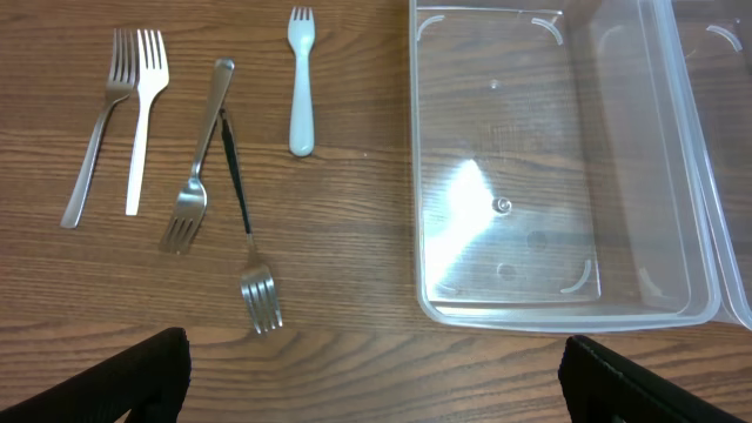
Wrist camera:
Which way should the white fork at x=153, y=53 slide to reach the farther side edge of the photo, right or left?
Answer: right
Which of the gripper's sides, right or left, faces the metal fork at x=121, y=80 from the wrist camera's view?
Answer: left
